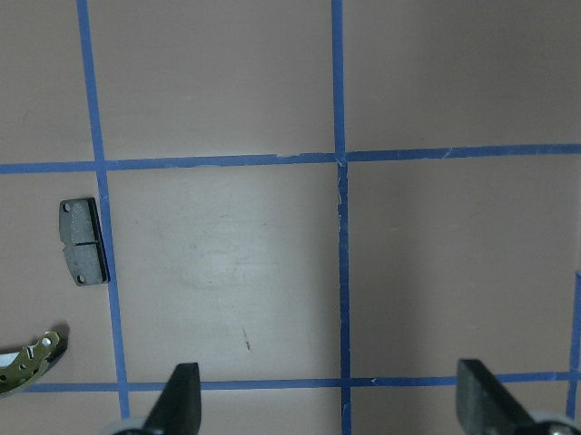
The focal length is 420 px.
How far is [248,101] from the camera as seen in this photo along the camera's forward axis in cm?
40.9

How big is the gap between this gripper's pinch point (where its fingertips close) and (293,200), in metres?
0.274

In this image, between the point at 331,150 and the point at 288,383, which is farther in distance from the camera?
the point at 288,383

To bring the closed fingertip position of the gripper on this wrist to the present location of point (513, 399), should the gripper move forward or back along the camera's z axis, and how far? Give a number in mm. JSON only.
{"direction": "back", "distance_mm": 42}

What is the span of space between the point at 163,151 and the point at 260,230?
12.4 centimetres

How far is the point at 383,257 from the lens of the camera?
43.0cm

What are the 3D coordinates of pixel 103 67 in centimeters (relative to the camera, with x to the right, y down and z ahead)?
(-18.4, -14.7, 40.7)

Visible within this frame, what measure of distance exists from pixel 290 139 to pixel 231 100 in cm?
6.9

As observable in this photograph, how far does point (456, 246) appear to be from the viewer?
16.80 inches

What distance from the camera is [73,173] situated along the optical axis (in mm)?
424

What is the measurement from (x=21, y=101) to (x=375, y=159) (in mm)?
354

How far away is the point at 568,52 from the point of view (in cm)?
39.5

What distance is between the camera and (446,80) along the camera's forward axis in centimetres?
40.2

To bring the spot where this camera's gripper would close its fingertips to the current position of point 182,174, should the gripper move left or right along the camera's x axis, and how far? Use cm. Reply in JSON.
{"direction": "left", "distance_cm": 12.3}

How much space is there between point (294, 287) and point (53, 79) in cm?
31.6

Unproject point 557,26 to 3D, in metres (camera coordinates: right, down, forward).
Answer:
(0.248, -0.181, 0.392)

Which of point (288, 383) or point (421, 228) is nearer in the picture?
point (421, 228)

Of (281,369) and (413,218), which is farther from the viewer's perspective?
(281,369)

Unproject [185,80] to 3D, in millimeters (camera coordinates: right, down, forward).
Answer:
(-104, -135, 407)

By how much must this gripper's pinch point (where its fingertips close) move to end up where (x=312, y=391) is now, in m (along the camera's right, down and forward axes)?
(0.009, 0.130, 0.295)

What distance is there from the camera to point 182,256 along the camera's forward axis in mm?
435

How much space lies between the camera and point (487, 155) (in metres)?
0.412

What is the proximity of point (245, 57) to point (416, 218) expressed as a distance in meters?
0.230

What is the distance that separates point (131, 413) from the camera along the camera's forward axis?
464mm

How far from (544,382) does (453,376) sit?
9.7 centimetres
